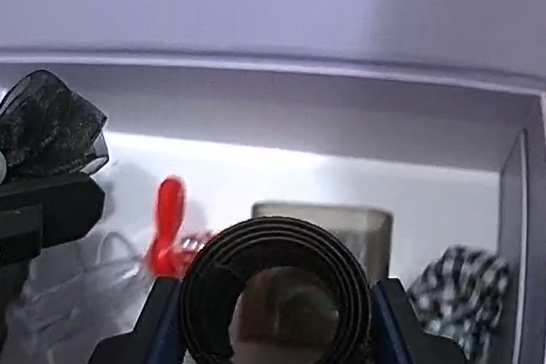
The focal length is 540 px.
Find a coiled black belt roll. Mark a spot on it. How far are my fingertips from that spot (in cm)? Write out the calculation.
Where the fingertips would meet: at (284, 297), depth ≈ 12.9 cm
Coiled black belt roll: at (253, 245), depth ≈ 11.4 cm
Forward = object depth − fingertip depth = 11.4 − 12.9 = -1.5 cm
Right of the fingertips ≈ -0.7 cm
Down from the fingertips ≈ -1.6 cm
Straight-line distance = √(forward² + right² + down²) = √((-1.5)² + (-0.7)² + (-1.6)²) = 2.3 cm
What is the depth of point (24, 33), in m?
0.187
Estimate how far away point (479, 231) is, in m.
0.183
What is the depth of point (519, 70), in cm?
14.4
